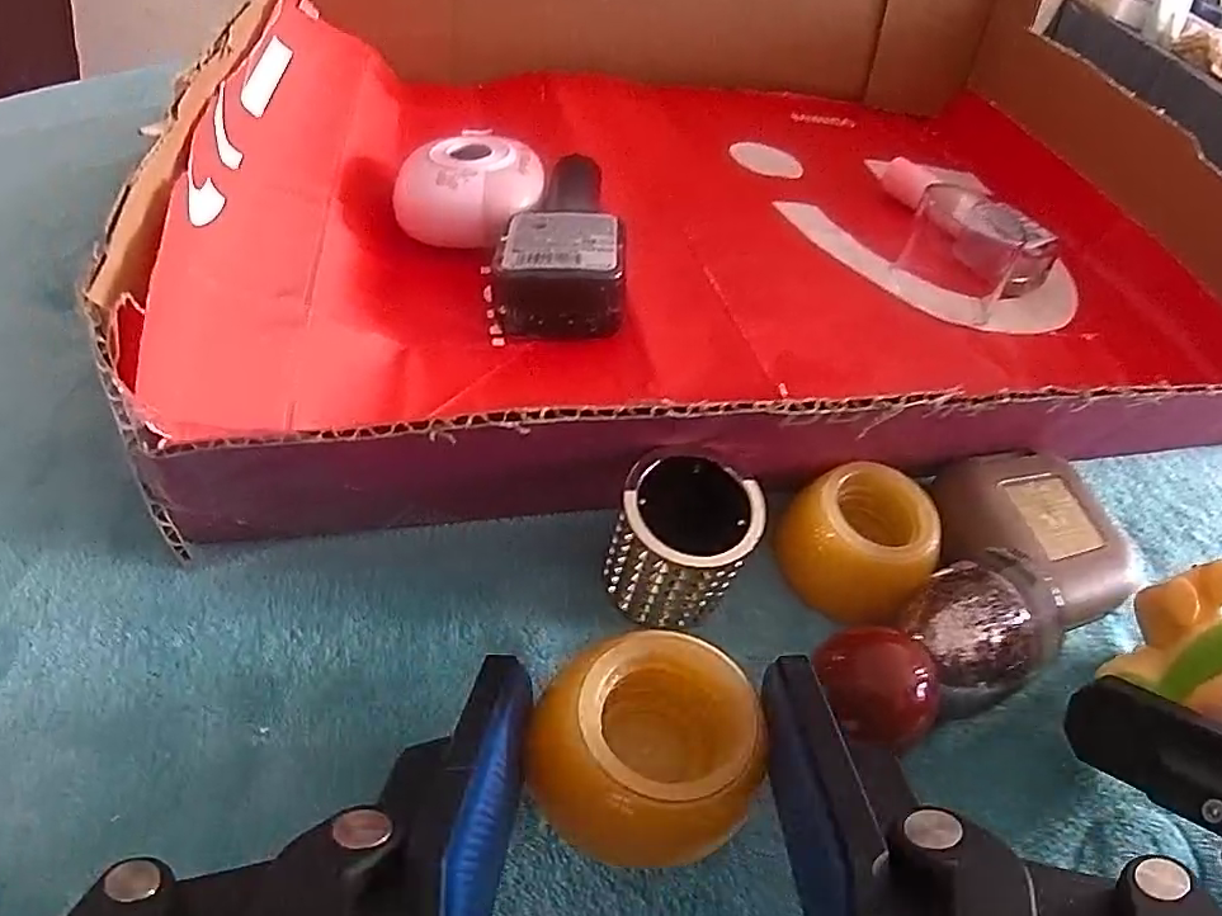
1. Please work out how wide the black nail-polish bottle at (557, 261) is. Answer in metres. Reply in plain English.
The physical width of the black nail-polish bottle at (557, 261) comes out to 0.034 metres.
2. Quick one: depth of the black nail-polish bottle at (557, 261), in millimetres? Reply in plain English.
Relative to the camera, the black nail-polish bottle at (557, 261) sits at a depth of 191 millimetres.
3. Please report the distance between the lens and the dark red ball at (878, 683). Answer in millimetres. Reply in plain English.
The dark red ball at (878, 683) is at a depth of 130 millimetres.
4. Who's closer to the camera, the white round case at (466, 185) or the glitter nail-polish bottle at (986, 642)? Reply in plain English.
Between the glitter nail-polish bottle at (986, 642) and the white round case at (466, 185), the nearer to the camera turns out to be the glitter nail-polish bottle.
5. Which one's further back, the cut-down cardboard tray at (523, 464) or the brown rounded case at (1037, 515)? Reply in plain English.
Of the cut-down cardboard tray at (523, 464) and the brown rounded case at (1037, 515), the camera is farther from the brown rounded case.
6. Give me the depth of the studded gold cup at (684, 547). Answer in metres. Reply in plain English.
Along the camera's viewing axis, the studded gold cup at (684, 547) is 0.139 metres out.
